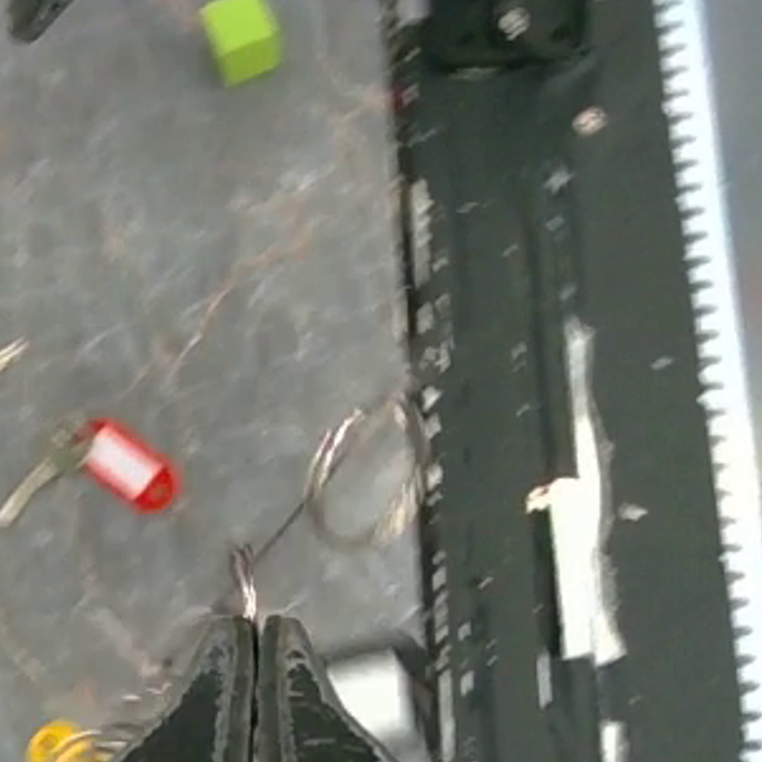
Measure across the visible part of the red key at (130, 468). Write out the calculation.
Actual span: about 4.2 cm
Edges: (91, 439), (172, 499)
Span in the image = sqrt((172 - 91)^2 + (499 - 439)^2) = 101 px
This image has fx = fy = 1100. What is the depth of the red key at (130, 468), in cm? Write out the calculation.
Distance from the camera = focal length * actual span / span in the image = 1100 * 4.2 / 101 = 45.7 cm
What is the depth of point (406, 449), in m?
0.444
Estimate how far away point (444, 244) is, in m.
0.459
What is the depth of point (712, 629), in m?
0.419
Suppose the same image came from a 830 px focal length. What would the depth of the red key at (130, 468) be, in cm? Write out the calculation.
Distance from the camera = focal length * actual span / span in the image = 830 * 4.2 / 101 = 34.5 cm
